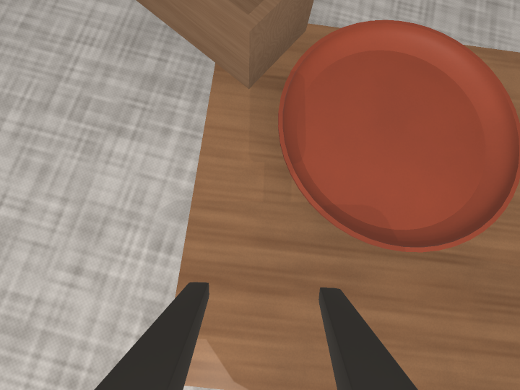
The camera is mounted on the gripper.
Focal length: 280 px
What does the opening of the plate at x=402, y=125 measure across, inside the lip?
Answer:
129 millimeters.
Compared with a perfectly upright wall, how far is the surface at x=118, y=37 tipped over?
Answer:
90°.
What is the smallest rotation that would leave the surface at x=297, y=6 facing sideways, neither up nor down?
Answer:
0°.
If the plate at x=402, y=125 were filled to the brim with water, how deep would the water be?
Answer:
10 millimeters.
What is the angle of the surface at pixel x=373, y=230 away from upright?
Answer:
62°.
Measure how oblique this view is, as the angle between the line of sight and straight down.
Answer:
12°.
